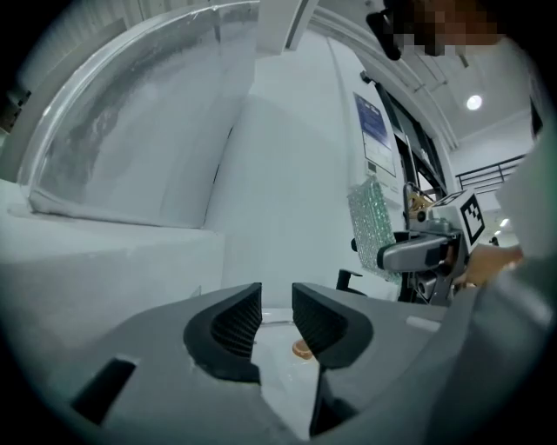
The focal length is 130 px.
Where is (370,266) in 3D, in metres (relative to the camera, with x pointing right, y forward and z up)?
(0.126, 0.155, -0.064)

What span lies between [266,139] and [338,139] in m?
0.387

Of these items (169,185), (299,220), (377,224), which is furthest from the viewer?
(299,220)

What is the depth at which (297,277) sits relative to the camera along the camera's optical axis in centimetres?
46.1

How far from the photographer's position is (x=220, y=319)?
0.200ft

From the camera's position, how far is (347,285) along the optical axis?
0.395 m

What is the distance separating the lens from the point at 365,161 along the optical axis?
1.890 feet

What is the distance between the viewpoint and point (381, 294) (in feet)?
1.912

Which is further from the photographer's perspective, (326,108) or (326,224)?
(326,108)

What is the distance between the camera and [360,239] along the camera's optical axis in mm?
175

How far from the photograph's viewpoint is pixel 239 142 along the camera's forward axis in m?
0.445

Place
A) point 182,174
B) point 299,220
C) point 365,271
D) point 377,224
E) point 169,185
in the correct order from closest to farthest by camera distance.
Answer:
1. point 377,224
2. point 169,185
3. point 182,174
4. point 299,220
5. point 365,271

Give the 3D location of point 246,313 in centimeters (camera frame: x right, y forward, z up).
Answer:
(-2.5, 8.8, -7.2)

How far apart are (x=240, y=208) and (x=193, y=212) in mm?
156

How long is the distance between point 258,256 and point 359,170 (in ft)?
1.974

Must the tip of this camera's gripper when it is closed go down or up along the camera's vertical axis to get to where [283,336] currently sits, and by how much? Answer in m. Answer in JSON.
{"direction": "down", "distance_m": 0.244}

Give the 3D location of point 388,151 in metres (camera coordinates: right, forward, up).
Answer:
(0.730, 0.666, 0.461)

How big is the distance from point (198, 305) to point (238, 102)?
0.592 metres

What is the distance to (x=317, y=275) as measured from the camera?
0.487 m

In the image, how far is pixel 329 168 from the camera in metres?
0.548

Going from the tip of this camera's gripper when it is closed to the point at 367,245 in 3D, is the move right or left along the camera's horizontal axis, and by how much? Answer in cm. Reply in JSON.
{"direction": "right", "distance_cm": 11.2}

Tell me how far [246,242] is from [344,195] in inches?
18.18

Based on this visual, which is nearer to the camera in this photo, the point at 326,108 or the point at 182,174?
the point at 182,174

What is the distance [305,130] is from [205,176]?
49.0 cm

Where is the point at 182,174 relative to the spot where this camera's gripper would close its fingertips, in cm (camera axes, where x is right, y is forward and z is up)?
(-19.4, 10.2, 14.3)

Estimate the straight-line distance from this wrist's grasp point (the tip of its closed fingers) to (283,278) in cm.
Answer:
36.9

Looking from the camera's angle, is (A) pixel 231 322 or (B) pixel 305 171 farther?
(B) pixel 305 171
